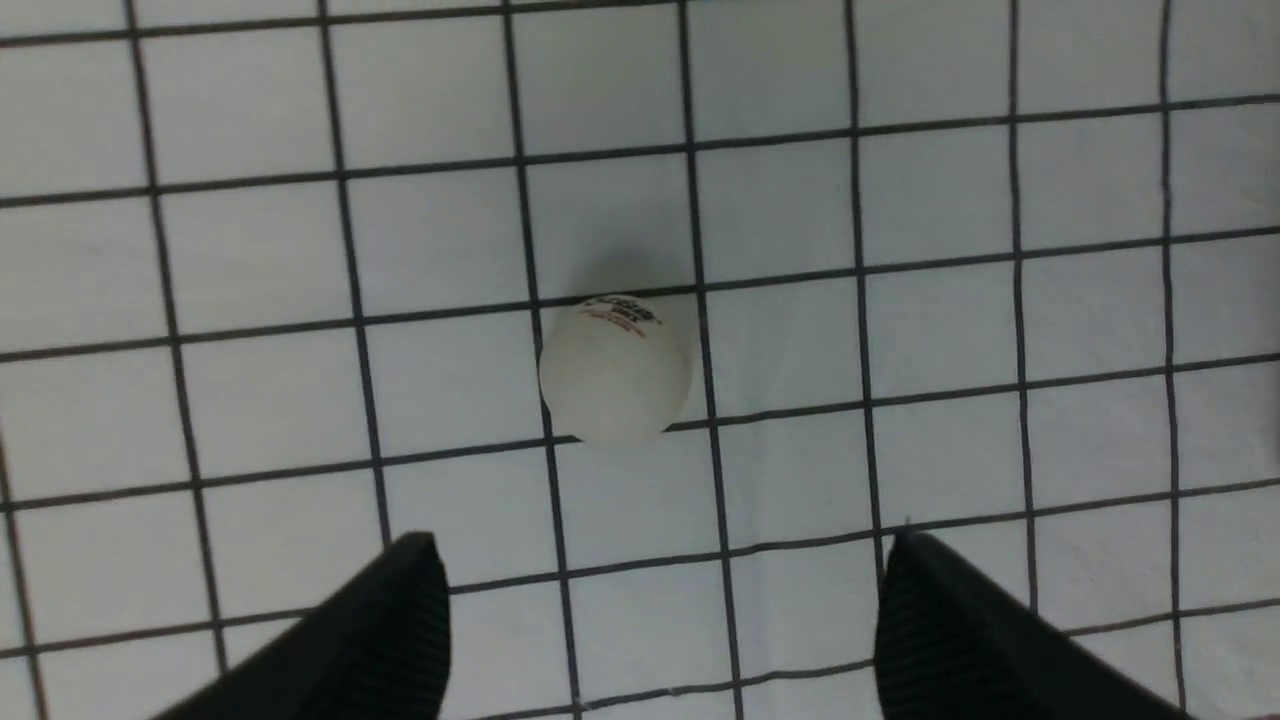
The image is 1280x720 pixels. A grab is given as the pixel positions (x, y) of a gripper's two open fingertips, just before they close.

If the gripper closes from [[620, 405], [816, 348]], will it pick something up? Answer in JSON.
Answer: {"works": false, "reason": "finger_hits_object"}

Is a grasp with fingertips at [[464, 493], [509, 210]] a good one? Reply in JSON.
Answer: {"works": false, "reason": "misses"}

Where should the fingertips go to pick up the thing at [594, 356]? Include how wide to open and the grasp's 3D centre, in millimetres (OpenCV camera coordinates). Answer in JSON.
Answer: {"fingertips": [[521, 440], [691, 300]], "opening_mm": 60, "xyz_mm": [-10, 0, 246]}

